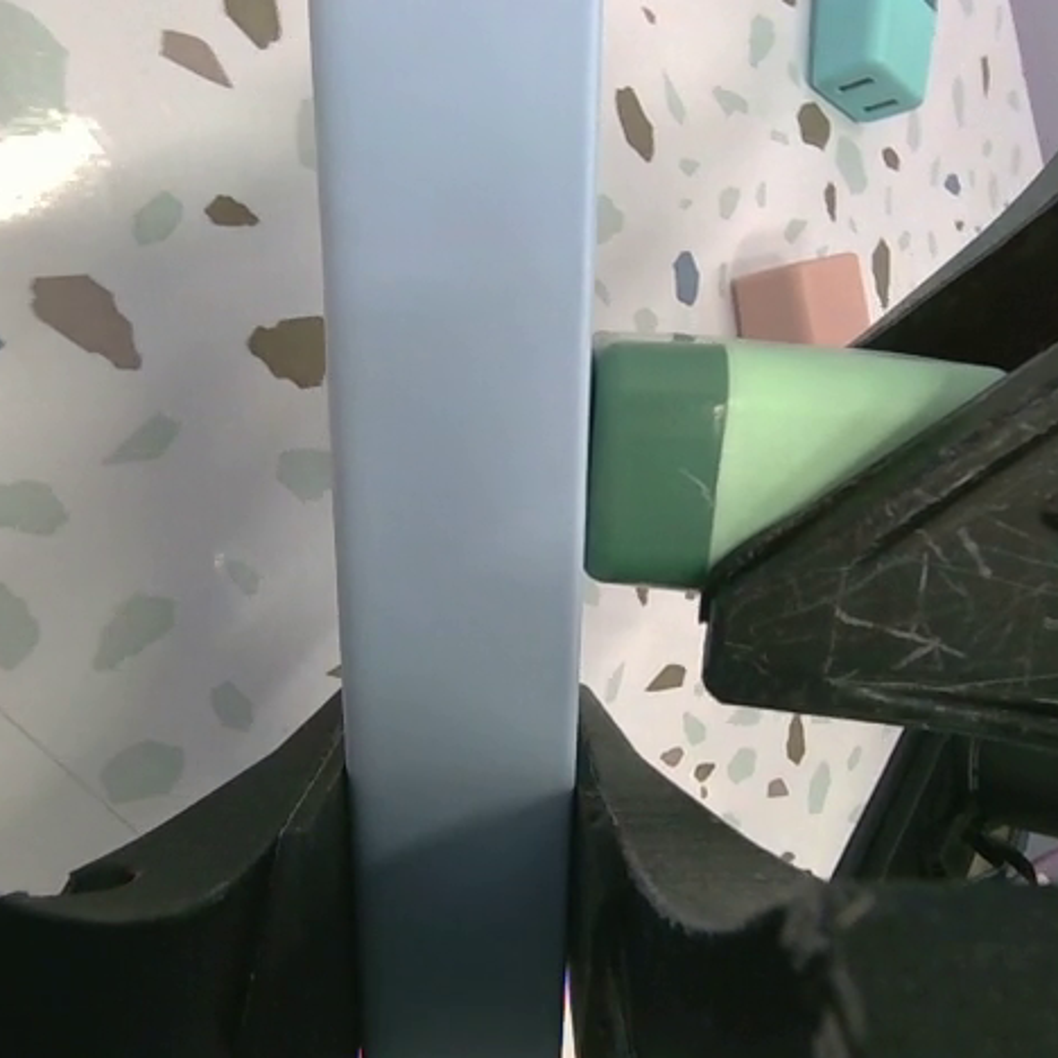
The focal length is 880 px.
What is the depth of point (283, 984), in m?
0.084
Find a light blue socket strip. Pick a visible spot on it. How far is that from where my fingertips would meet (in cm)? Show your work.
Where the fingertips would meet: at (469, 695), depth ≈ 14.8 cm
Light blue socket strip: at (455, 102), depth ≈ 7.8 cm
Ahead = object depth - fingertip depth = 7.8 - 14.8 = -7.0 cm
Right of the fingertips ≈ 0.3 cm
Down from the fingertips ≈ -6.4 cm
Distance = √(ahead² + right² + down²) = √((-7.0)² + 0.3² + (-6.4)²) = 9.5 cm
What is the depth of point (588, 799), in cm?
9.6
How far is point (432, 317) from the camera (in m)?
0.083
